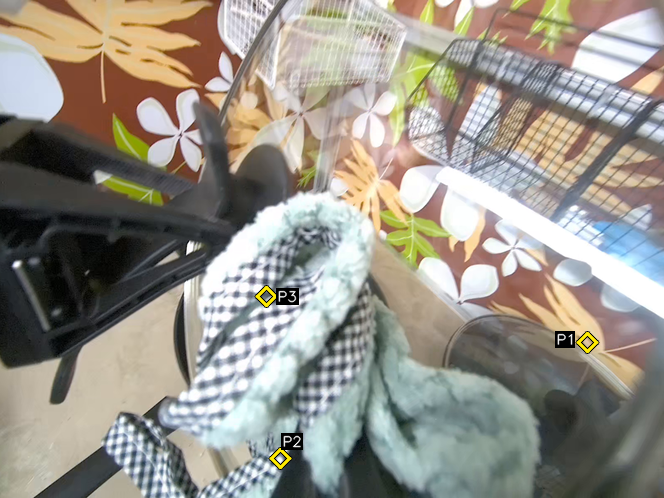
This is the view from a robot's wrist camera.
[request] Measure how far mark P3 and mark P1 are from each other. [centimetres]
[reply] 61.5
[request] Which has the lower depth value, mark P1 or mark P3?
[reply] mark P3
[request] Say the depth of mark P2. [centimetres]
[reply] 7.9
